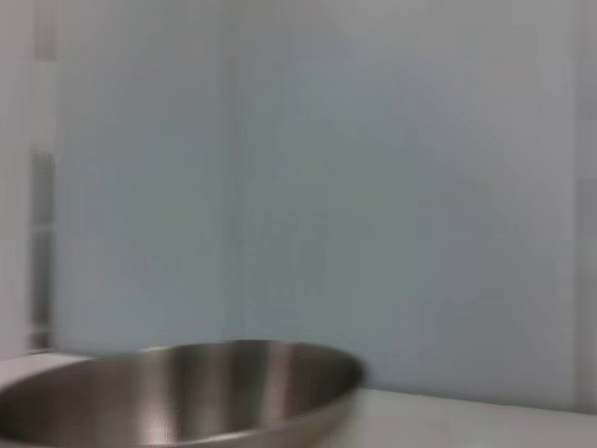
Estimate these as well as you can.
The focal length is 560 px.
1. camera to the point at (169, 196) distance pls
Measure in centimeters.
77.1 centimeters
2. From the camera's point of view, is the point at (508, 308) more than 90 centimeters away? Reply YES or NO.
NO
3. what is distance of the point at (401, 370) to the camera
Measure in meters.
0.599 meters
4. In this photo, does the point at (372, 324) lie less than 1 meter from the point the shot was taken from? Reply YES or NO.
YES
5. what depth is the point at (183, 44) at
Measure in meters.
0.745 meters
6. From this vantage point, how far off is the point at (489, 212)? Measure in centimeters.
54.2 centimeters
